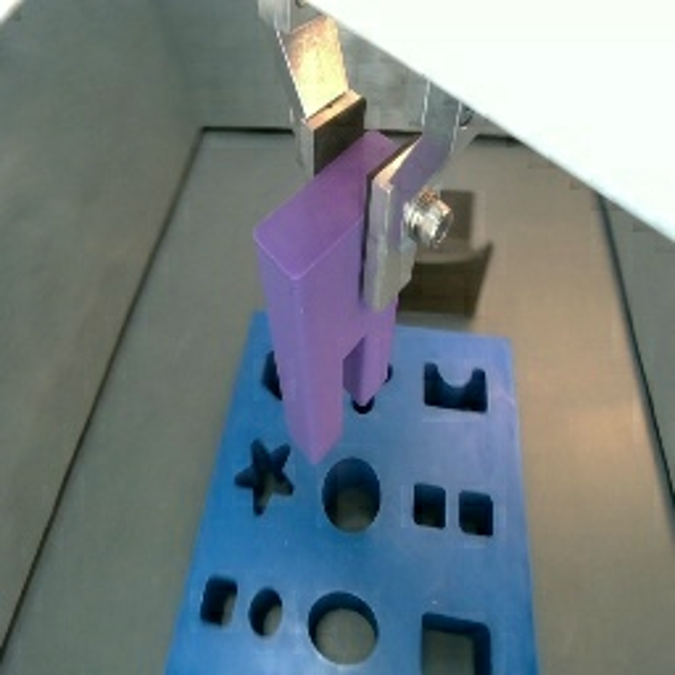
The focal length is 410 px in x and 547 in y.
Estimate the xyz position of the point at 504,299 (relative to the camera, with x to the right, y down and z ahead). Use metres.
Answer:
(0.183, -0.032, 0.430)

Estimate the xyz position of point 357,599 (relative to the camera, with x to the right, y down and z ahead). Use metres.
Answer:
(0.019, 0.130, 0.275)

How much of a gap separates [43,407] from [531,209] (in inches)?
21.01

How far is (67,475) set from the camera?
374 mm

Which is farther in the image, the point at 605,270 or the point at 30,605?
the point at 605,270

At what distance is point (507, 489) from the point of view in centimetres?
29.5

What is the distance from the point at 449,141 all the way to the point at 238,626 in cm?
25.7

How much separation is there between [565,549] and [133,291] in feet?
1.503

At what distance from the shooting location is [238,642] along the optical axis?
0.262 m

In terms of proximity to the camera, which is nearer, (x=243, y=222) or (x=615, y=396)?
(x=615, y=396)

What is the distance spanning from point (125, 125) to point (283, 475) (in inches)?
14.94

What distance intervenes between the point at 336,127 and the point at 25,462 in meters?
0.360

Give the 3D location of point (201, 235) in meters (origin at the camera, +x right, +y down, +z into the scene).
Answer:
(-0.156, -0.095, 0.502)

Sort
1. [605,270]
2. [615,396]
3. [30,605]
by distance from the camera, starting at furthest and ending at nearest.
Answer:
[605,270] → [615,396] → [30,605]

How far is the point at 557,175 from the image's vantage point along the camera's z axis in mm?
508

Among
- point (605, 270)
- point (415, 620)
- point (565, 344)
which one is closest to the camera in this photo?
point (415, 620)

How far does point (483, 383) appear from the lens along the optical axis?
33.8 cm

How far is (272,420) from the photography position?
0.330 meters

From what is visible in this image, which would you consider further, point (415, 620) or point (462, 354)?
point (462, 354)

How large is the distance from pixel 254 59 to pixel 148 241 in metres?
0.243

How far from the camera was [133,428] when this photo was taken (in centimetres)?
39.2

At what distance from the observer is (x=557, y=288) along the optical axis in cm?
43.1

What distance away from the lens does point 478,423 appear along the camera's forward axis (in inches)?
12.51
